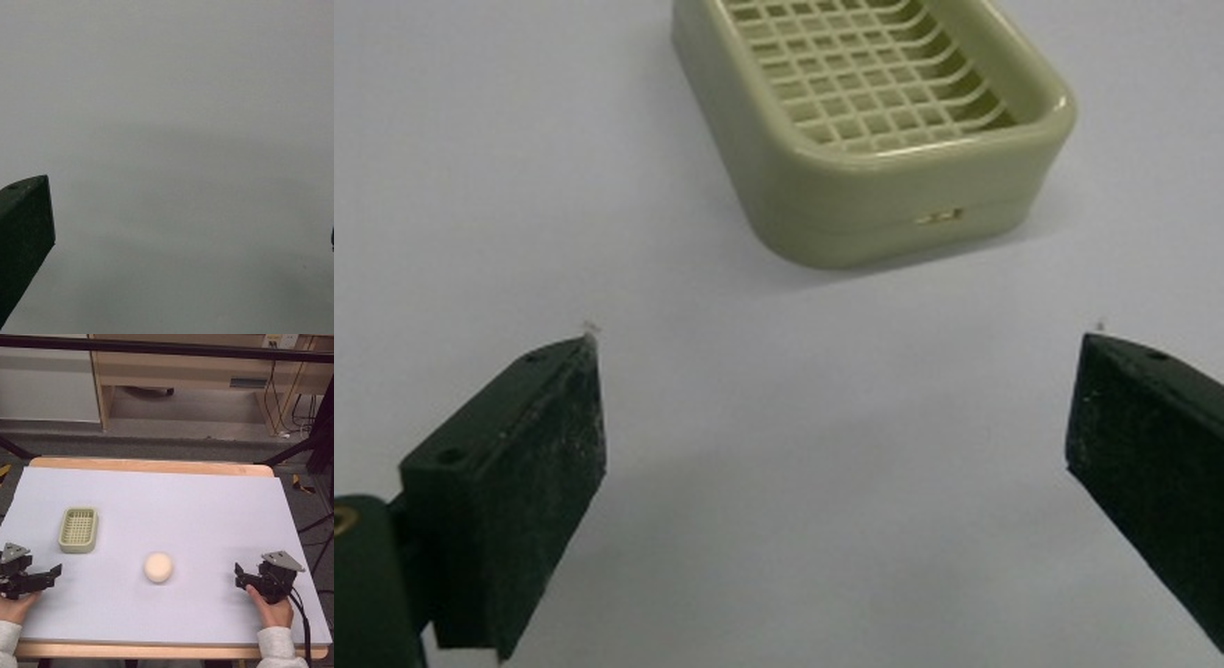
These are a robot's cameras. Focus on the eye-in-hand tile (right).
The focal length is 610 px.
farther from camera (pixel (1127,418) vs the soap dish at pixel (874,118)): the soap dish at pixel (874,118)
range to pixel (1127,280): 6.6 inches
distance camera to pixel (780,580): 4.6 inches
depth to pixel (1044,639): 4.5 inches
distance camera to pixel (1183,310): 6.4 inches
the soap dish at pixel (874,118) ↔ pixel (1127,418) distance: 4.6 inches
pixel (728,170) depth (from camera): 6.8 inches
